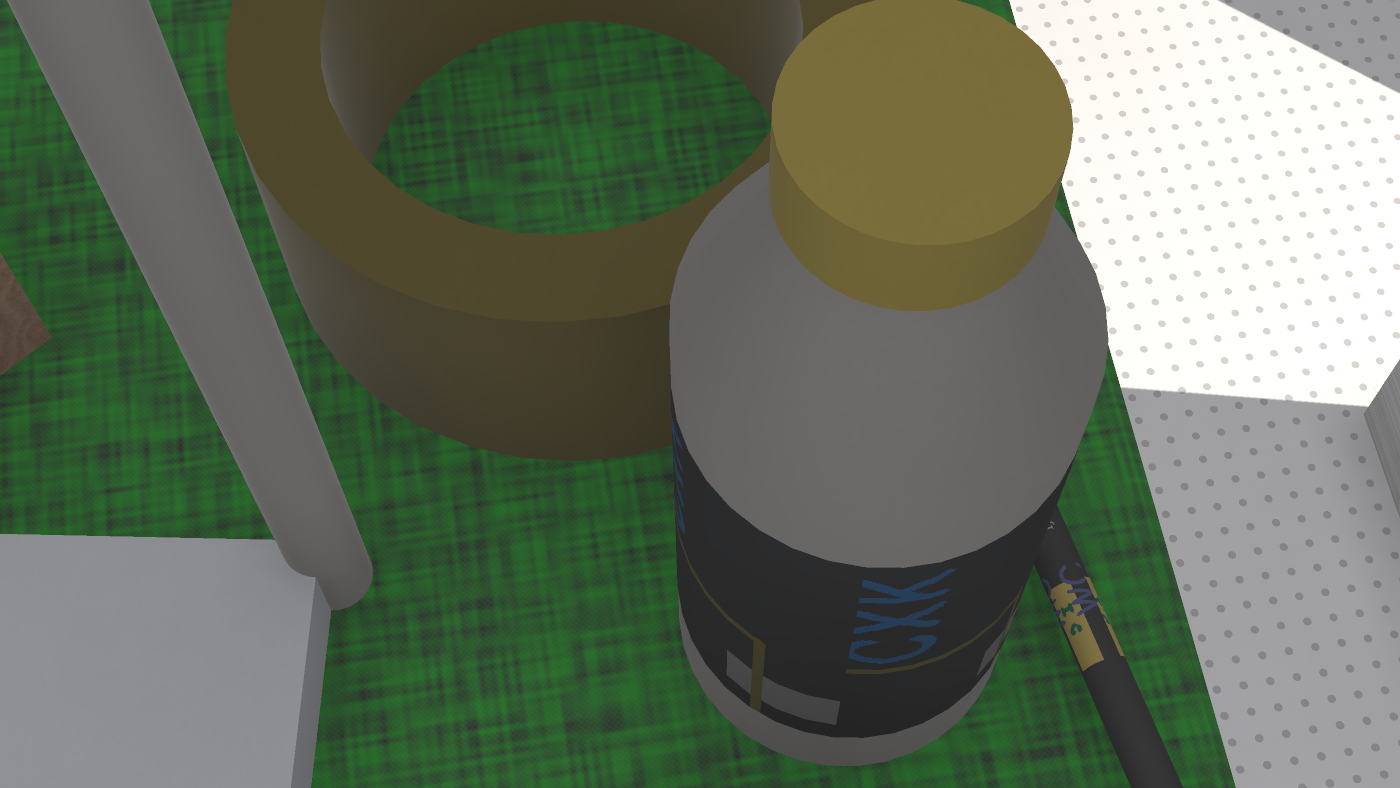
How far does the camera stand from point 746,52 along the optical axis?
36.0 cm

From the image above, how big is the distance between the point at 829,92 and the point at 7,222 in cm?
20.6

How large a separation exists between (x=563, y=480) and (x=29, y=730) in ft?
0.301

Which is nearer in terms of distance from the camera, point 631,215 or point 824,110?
point 824,110

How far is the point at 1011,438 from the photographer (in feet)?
0.731

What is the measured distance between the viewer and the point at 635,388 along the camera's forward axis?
315 mm

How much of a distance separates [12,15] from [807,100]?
0.751 feet

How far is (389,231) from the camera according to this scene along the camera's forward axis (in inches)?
11.80

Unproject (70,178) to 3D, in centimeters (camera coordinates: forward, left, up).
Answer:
(36.1, 11.3, 3.9)

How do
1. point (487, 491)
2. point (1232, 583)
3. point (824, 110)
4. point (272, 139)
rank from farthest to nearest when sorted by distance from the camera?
point (1232, 583) > point (487, 491) > point (272, 139) > point (824, 110)

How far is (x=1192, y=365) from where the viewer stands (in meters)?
1.130

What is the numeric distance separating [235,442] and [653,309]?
64mm

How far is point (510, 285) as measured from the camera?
29.5cm

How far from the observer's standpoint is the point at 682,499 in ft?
0.868

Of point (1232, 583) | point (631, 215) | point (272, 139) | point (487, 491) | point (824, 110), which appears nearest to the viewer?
point (824, 110)

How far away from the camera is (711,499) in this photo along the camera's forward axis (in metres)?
0.246

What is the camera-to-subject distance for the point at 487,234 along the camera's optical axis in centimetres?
29.9

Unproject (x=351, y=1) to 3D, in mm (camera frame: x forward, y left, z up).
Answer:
(331, 57, 65)

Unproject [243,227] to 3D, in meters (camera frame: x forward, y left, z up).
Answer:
(0.356, 0.081, 0.030)

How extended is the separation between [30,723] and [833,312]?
15.6 cm

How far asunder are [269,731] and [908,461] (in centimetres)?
12.5

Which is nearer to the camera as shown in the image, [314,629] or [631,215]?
[314,629]
